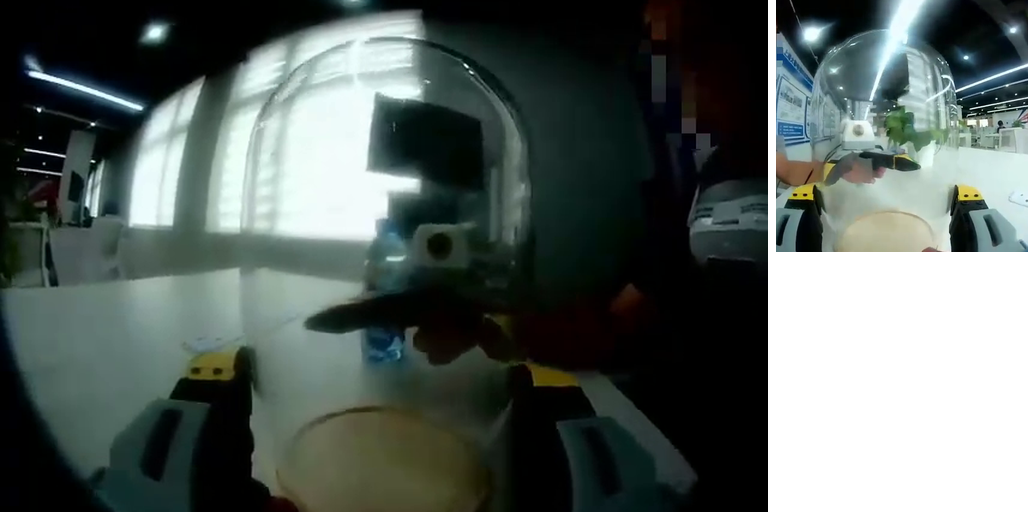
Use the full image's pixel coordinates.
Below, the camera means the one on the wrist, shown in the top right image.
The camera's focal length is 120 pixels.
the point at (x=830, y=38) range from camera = 5 ft.
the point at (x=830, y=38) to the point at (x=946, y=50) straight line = 9 ft.
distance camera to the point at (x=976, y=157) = 2 ft.
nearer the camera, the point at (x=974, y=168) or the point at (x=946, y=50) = The point at (x=974, y=168).
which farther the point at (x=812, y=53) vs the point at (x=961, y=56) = The point at (x=961, y=56).
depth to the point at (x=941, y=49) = 8 ft.
